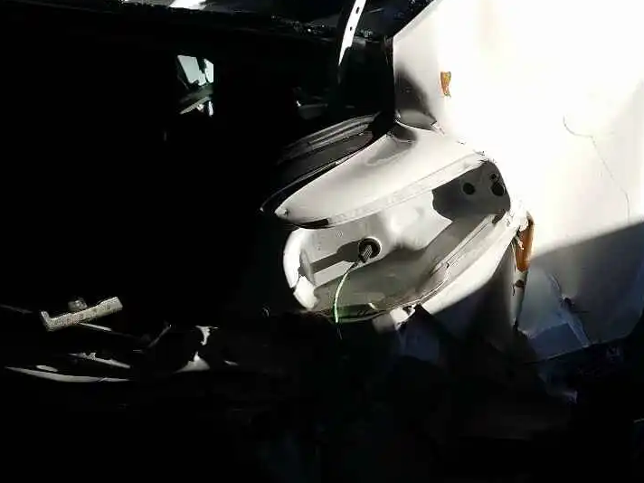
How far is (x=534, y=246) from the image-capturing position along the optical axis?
214 centimetres

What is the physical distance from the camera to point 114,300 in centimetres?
221

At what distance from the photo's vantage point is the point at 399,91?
7.00ft

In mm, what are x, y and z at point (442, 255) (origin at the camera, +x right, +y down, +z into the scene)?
(204, 23, 2017)

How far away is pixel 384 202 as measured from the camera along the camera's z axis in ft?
6.46

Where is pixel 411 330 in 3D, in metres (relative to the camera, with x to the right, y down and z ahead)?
(0.15, 0.15, 1.97)

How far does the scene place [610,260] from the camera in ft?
7.47

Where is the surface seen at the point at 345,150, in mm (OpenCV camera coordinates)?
(42, -159, 2089)

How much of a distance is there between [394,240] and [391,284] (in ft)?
0.24

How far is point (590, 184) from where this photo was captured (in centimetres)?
225

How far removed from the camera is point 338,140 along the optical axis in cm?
213

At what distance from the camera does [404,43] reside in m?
2.15

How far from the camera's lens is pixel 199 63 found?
3170 mm
